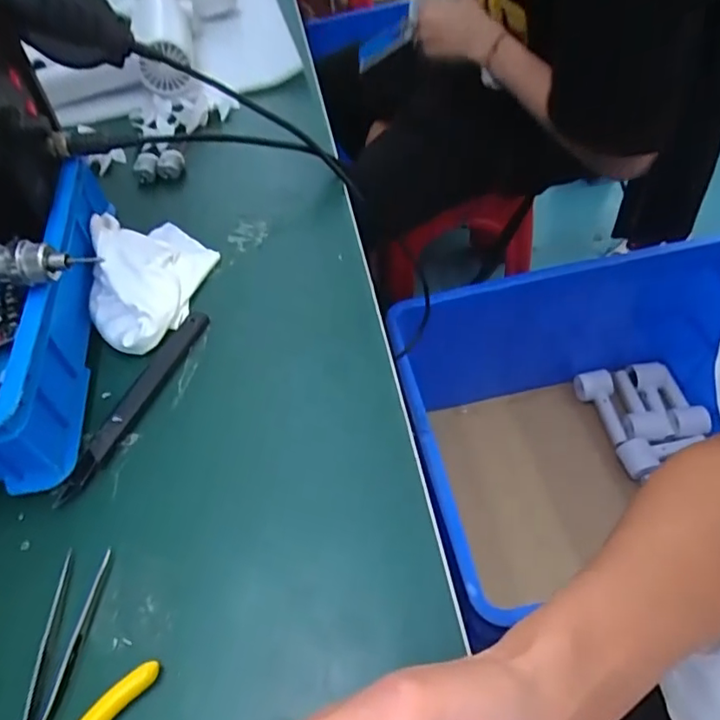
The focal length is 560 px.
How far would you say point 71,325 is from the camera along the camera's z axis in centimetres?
35.8

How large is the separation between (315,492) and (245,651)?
0.282 ft

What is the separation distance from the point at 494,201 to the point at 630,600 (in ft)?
2.53

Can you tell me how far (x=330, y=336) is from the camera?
37.2cm

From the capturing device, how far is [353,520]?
295 millimetres

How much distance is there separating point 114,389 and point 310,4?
5.659ft

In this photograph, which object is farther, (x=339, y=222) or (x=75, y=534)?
(x=339, y=222)

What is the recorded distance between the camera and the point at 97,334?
37.4cm

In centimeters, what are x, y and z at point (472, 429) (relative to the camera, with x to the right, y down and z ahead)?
(22.3, 13.9, 110.7)

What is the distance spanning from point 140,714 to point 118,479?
0.12m

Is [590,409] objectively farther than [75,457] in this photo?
Yes

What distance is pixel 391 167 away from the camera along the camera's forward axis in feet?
3.25

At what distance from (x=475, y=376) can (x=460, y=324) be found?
6.38 inches

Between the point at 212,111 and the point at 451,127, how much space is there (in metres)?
0.47

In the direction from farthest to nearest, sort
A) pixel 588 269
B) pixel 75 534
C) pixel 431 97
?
pixel 588 269
pixel 431 97
pixel 75 534

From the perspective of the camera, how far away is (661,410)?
1045mm

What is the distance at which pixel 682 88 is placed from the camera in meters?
0.85

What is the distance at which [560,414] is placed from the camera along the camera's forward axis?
110.5cm

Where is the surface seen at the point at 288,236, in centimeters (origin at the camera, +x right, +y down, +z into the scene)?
(-5.5, -9.4, 42.7)

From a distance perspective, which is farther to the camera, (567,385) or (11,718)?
(567,385)

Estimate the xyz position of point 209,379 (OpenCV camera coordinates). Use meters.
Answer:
(-0.097, 0.013, 0.357)

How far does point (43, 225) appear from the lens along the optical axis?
344mm

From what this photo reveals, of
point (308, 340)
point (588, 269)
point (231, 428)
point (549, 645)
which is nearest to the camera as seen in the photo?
point (549, 645)
